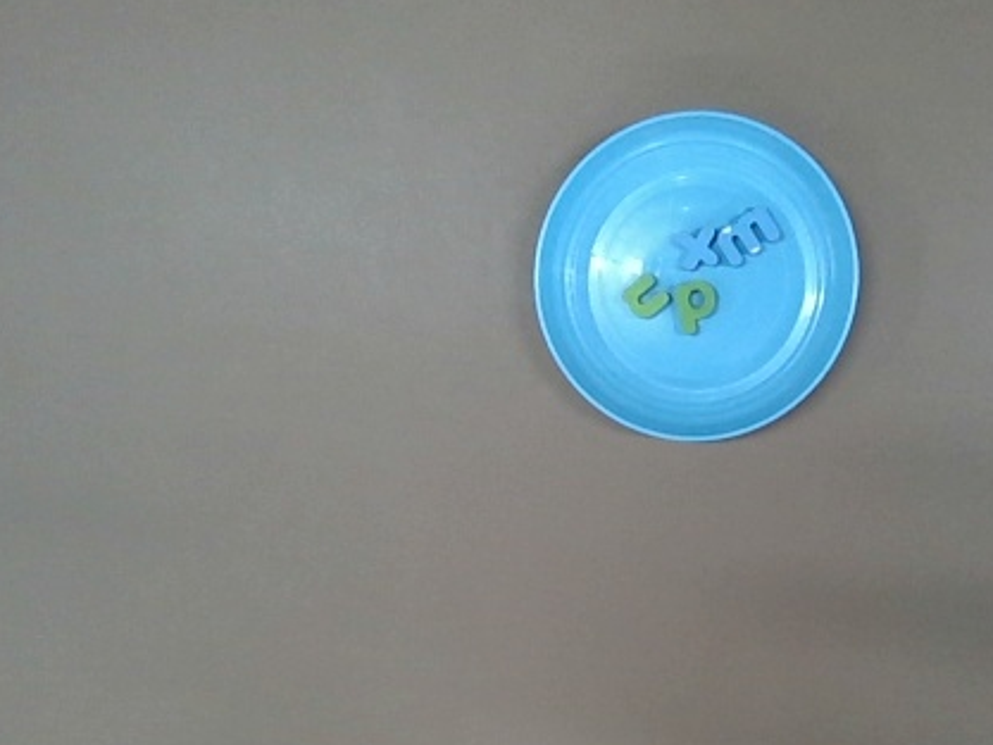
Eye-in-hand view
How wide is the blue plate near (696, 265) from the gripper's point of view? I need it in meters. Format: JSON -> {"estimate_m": 0.198}
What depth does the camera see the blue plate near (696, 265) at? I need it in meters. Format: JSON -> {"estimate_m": 0.581}
